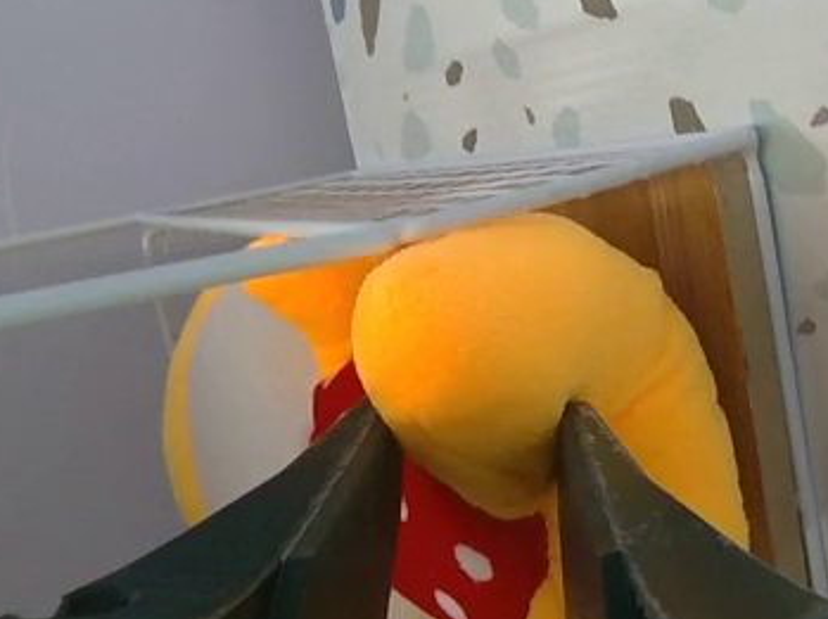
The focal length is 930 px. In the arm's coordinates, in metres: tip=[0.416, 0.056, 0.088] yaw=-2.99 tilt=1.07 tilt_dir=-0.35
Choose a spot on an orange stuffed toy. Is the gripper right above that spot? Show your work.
Orange stuffed toy: pixel (480, 328)
Spot straight below the gripper: (745, 327)
Offset right in the picture ≈ 0.006 m (measured in the arm's xy plane; from this camera angle, the point appears left of the landing spot)
Offset up in the picture ≈ 0.019 m
Picture right, in the arm's axes = (cos(yaw), sin(yaw)) = (cos(-2.99), sin(-2.99)) = (-0.989, -0.151)
Picture up, in the arm's axes = (-sin(yaw), cos(yaw)) = (0.151, -0.989)
Move = offset right * picture right + offset up * picture up = 0.006 * (-0.989, -0.151) + 0.019 * (0.151, -0.989) = (-0.003, -0.020) m
New position = tip + move = (0.416, 0.056) + (-0.003, -0.020) = (0.413, 0.036) m
Distance to move = sqrt((-0.003)^2 + (-0.020)^2) = 0.02022 m
Lined up (within 0.02 m)? 0.02022 >= 0.02, so no
